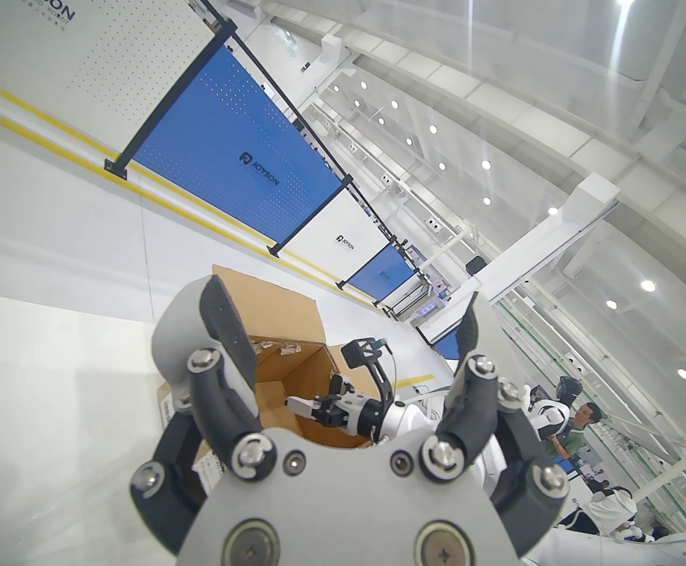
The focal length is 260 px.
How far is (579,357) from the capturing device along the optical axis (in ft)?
23.599

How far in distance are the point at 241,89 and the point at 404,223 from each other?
24.551 feet

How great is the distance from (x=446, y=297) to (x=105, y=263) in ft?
23.178

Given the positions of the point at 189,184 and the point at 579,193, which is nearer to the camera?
the point at 189,184

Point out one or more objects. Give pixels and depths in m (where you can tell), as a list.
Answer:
- wall panels (236,155): 1.930 m
- label (170,410)

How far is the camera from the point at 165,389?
15.70 inches

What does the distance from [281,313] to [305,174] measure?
6.917 feet

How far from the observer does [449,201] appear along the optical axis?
863.1 centimetres

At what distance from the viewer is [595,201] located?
5397 millimetres

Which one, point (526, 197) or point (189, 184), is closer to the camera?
point (189, 184)

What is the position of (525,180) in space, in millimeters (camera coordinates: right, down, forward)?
(5188, -3044, 7374)

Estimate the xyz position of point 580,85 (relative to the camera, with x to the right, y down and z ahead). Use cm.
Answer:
(557.2, -479.9, 555.5)

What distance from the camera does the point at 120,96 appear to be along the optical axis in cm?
136.2

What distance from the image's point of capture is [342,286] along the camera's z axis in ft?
13.507

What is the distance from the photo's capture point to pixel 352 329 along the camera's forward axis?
3.322 metres

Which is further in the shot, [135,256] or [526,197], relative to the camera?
[526,197]

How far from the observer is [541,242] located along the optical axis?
6.289m

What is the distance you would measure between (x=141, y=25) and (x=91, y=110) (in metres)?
0.557
